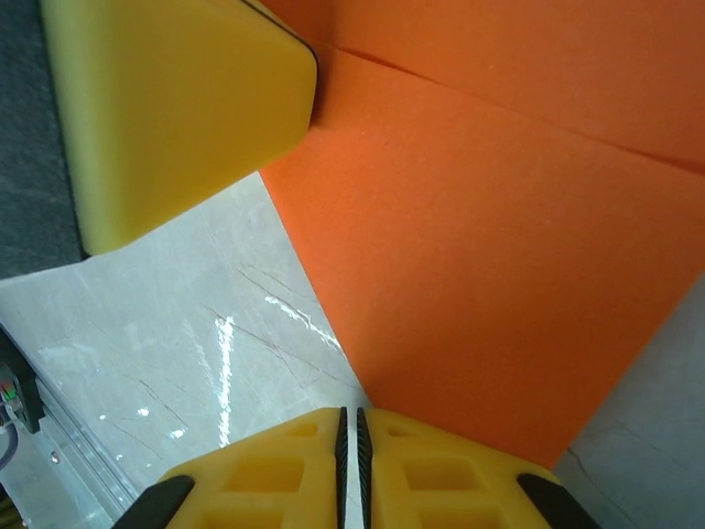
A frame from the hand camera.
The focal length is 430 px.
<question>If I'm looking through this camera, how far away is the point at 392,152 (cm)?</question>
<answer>6.8 cm.</answer>
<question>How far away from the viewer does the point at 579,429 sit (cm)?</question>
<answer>Roughly 6.3 cm.</answer>
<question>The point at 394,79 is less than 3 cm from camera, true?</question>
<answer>no</answer>
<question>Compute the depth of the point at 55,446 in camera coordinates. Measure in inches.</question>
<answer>Looks like 12.7 in.</answer>
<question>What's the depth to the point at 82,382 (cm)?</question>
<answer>About 22.8 cm from the camera.</answer>
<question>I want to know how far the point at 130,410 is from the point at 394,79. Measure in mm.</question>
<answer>Around 189 mm.</answer>
